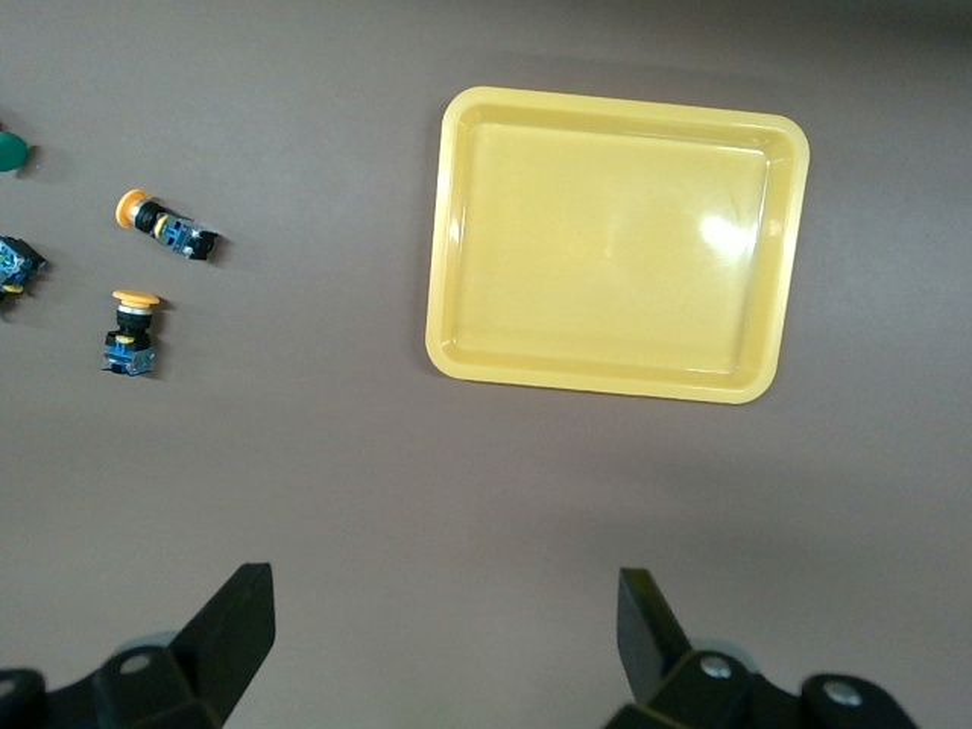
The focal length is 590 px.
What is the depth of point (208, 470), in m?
0.601
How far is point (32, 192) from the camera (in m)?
0.564
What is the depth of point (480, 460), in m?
0.596
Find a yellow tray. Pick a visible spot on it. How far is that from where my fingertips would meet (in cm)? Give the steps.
Where the fingertips would meet: pixel (451, 580), depth ≈ 16.4 cm
Yellow tray: pixel (615, 242), depth ≈ 56.3 cm
Ahead = object depth - fingertip depth = 56.3 - 16.4 = 39.9 cm
Right of the fingertips ≈ 13.1 cm
Down from the fingertips ≈ -17.9 cm
Distance = √(ahead² + right² + down²) = √(39.9² + 13.1² + (-17.9)²) = 45.7 cm
